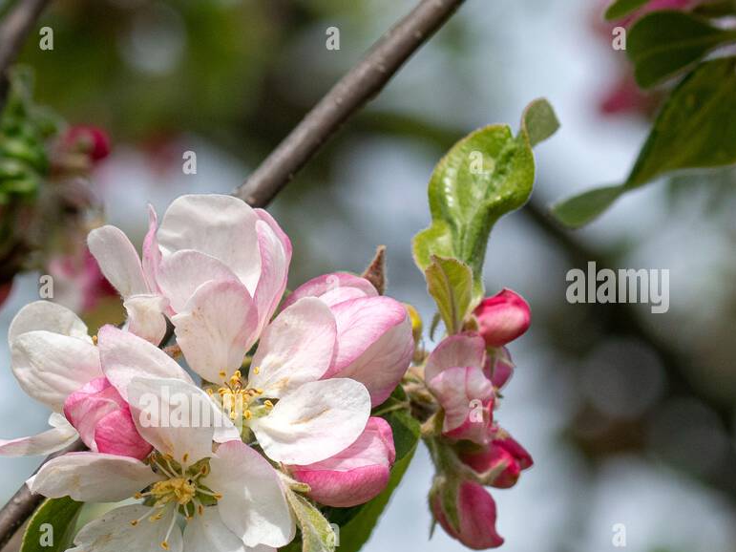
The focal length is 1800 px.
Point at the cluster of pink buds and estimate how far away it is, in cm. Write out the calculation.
Location: (472, 418)
Edge pixels: (464, 543), (484, 300)
Size in the image = sqrt((484 - 464)**2 + (543 - 300)**2) = 244 px
Physical size ~ 4.7 cm
Distance = focal length * physical size / size in the image = 1800 * 4.7 / 244 = 34.7 cm
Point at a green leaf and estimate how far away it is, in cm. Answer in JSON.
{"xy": [685, 135], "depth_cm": 43.5}
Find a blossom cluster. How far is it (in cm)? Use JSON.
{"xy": [204, 412], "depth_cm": 30.3}
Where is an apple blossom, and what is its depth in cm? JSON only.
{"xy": [158, 519], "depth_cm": 33.0}
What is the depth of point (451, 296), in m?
0.347
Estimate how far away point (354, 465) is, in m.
0.319
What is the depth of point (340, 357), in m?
0.327
